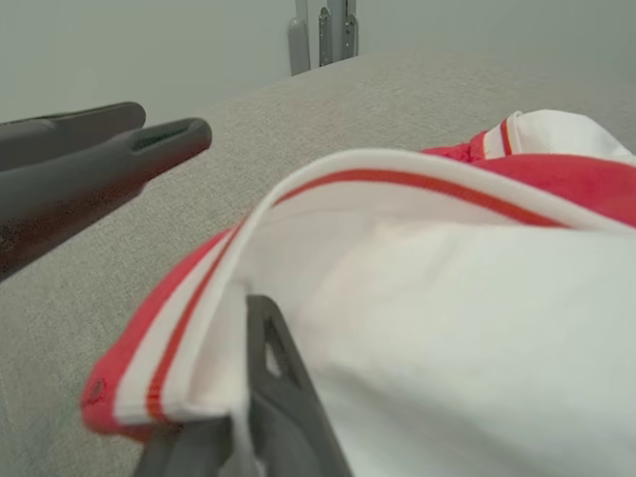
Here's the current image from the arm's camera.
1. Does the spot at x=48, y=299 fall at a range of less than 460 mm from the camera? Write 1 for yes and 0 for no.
1
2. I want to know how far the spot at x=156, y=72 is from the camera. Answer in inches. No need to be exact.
36 in
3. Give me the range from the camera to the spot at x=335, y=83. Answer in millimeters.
450 mm
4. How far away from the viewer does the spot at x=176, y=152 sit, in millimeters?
142 mm
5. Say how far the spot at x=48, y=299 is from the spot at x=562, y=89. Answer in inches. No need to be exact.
15 in
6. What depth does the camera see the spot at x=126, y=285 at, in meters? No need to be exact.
0.26 m
